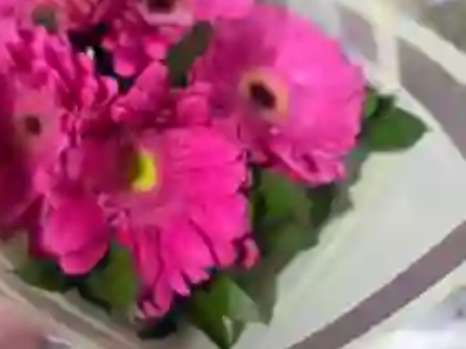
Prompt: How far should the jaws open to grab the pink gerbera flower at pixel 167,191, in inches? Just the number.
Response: 3.8

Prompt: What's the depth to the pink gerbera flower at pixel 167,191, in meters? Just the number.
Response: 0.916

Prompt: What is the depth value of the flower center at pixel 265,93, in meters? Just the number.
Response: 0.923

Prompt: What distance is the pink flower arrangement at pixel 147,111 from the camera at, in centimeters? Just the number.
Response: 91.2

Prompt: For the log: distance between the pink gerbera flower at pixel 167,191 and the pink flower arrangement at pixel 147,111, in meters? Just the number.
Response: 0.040

